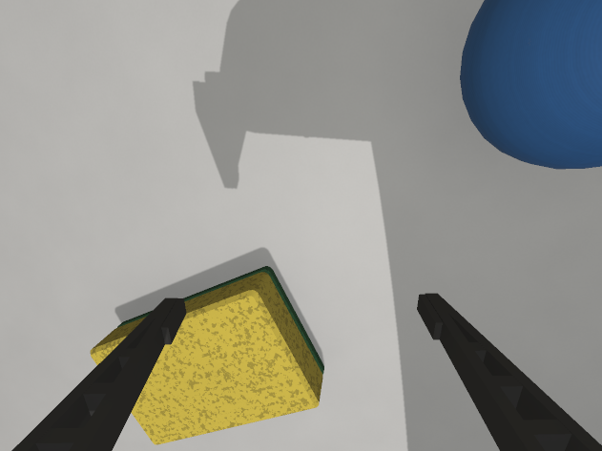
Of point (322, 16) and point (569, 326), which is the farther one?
point (569, 326)

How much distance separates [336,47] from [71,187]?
157 millimetres

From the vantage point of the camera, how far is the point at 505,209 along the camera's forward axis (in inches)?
5.79

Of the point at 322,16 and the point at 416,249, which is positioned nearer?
the point at 322,16

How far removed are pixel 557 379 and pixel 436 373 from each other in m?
0.058

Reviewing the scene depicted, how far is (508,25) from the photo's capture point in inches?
3.35

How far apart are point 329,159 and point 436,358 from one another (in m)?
0.119

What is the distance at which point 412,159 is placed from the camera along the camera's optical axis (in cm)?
14.7

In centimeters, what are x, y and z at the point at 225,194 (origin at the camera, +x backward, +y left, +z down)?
(-16.8, 3.8, -1.6)

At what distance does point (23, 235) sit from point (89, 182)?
6.3 centimetres

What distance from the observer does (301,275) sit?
175 millimetres

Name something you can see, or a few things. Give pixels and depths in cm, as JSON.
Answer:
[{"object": "sponge", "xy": [227, 361], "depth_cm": 16.5}, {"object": "ball", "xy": [539, 78], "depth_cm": 8.1}]

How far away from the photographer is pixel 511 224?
14.9 centimetres

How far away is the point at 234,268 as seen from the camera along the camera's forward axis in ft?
0.594

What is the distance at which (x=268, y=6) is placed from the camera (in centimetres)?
13.8

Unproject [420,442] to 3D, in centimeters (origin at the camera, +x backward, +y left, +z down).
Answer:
(-19.6, -7.0, 12.8)

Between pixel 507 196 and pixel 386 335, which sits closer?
pixel 507 196

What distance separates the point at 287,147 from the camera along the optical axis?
155 mm
